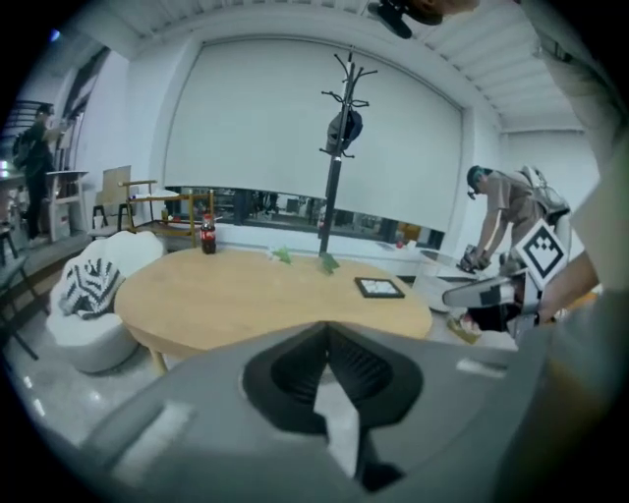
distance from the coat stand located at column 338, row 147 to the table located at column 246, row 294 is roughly 85.4 cm
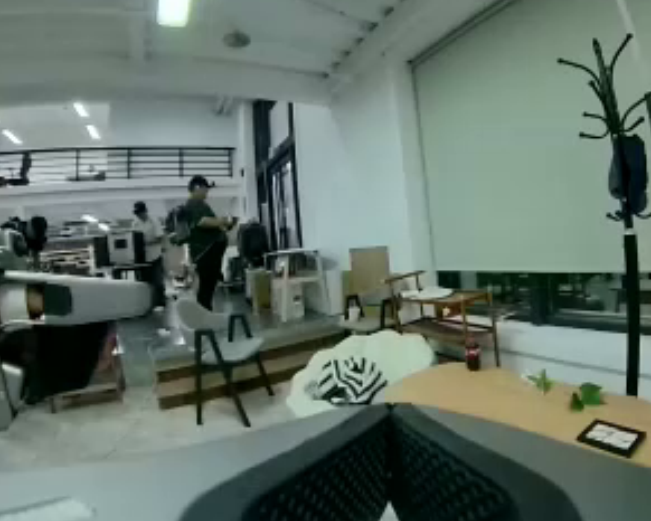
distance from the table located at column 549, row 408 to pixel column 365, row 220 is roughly 230.1 cm
